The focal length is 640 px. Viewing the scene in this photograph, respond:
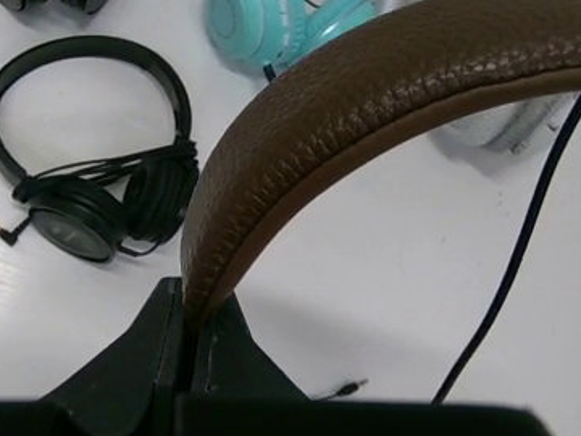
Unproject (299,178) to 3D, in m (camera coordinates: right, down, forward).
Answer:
(0.001, -0.006, 0.098)

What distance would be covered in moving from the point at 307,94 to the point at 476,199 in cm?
57.0

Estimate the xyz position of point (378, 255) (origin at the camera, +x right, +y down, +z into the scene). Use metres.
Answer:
(0.077, 0.034, 0.578)

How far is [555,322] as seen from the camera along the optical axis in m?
0.67

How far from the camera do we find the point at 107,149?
1.558 ft

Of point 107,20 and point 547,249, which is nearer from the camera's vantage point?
point 107,20

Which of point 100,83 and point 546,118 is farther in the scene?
point 546,118

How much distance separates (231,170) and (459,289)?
0.54m

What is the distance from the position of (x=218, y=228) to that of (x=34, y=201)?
33.7 cm

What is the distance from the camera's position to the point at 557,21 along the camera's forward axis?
94 millimetres

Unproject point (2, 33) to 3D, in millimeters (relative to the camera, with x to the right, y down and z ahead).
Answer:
(-214, -138, 452)

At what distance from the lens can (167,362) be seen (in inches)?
3.65

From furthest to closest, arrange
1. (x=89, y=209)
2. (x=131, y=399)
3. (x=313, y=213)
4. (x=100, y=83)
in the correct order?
1. (x=313, y=213)
2. (x=100, y=83)
3. (x=89, y=209)
4. (x=131, y=399)

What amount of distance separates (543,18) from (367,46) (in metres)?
0.03

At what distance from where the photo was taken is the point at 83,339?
0.45m

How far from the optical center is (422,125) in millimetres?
94

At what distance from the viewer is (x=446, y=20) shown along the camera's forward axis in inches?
3.82

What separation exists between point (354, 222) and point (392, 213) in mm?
43

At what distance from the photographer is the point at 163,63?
0.47m

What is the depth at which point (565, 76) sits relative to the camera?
0.300 feet

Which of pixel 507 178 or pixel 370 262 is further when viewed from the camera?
pixel 507 178

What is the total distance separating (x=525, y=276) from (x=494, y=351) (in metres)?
0.09

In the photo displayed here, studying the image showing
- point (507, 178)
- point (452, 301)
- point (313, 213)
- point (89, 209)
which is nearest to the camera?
point (89, 209)
